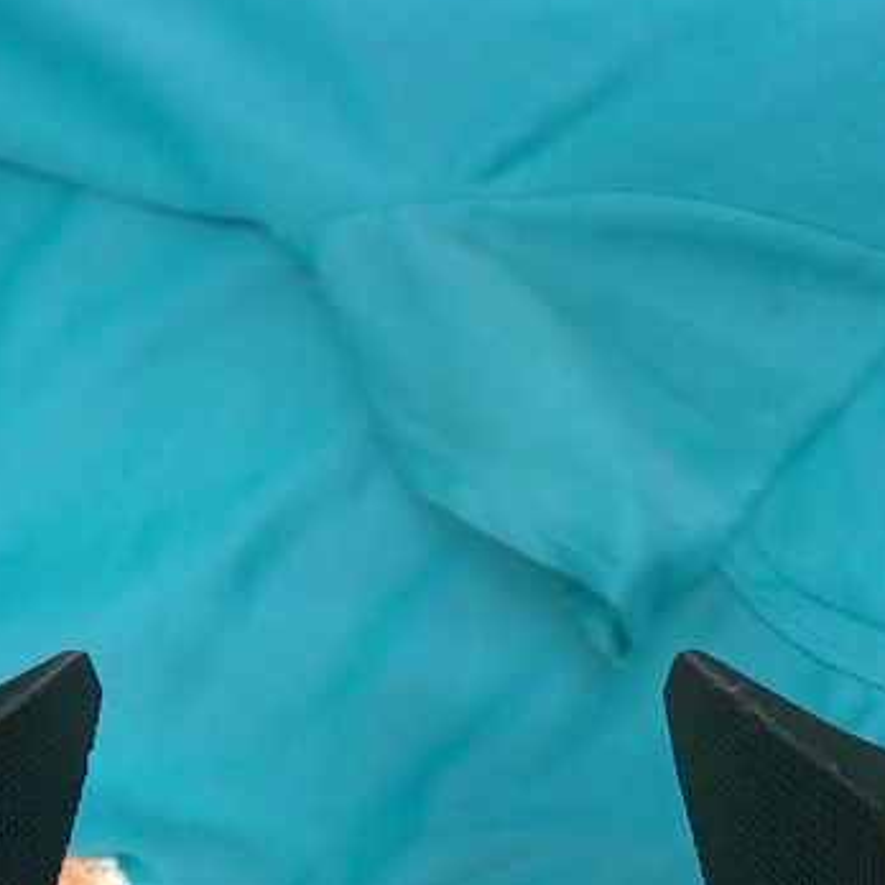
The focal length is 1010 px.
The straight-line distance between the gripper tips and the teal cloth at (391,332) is 15 centimetres.
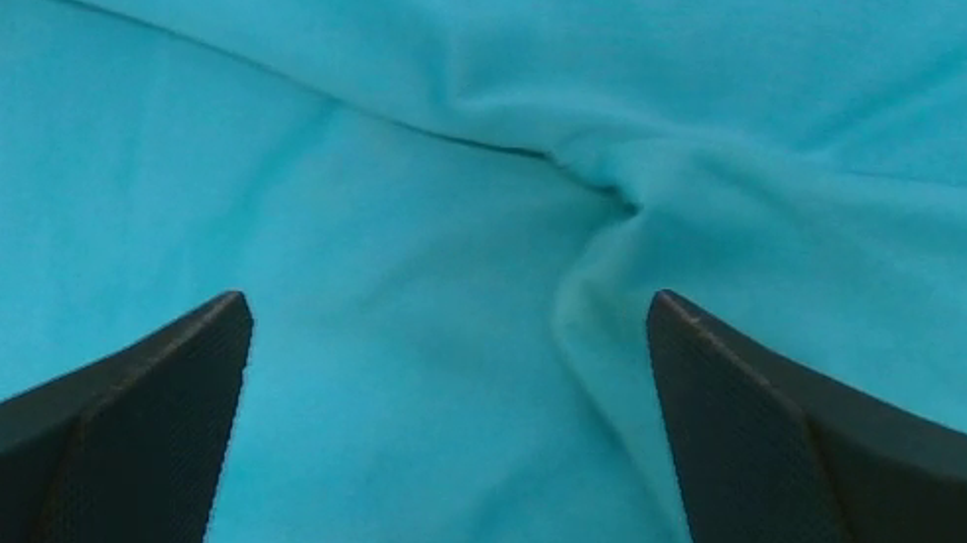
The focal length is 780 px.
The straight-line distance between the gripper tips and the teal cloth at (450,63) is 9 centimetres.
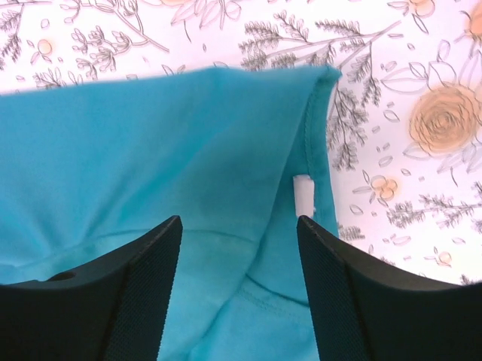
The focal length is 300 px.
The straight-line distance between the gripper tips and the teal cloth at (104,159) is 10 centimetres.
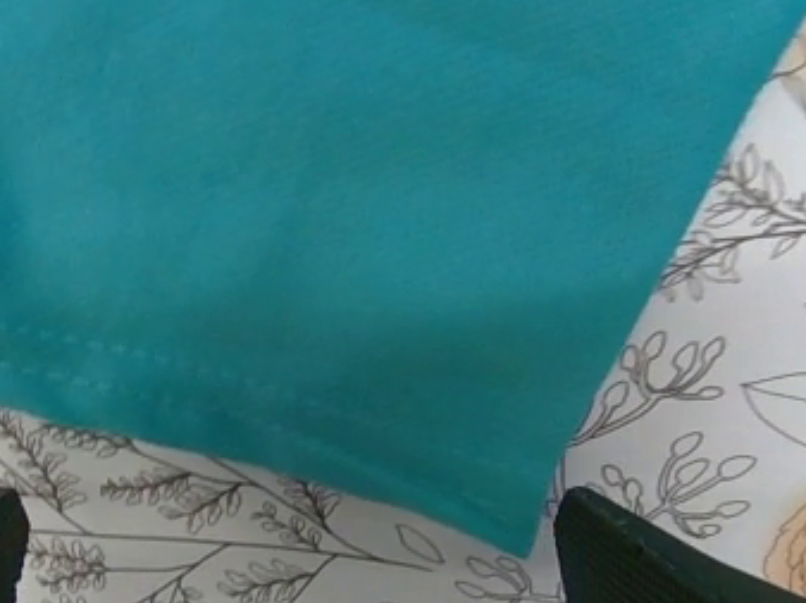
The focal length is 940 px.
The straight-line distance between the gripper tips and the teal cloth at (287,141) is 6 centimetres.
